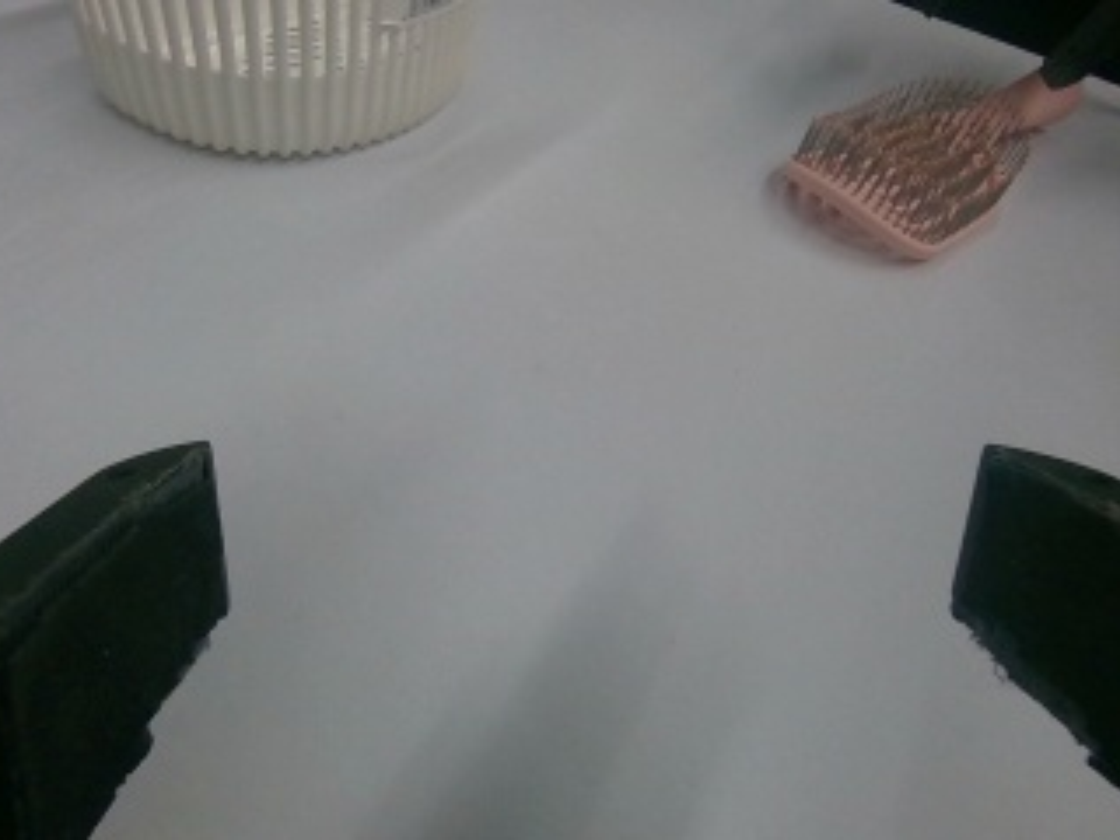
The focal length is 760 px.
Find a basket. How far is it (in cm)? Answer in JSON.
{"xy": [271, 78], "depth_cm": 23.8}
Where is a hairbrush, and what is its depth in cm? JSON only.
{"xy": [915, 166], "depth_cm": 31.2}
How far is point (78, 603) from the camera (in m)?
0.066
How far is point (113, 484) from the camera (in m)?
0.080
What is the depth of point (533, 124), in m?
0.316
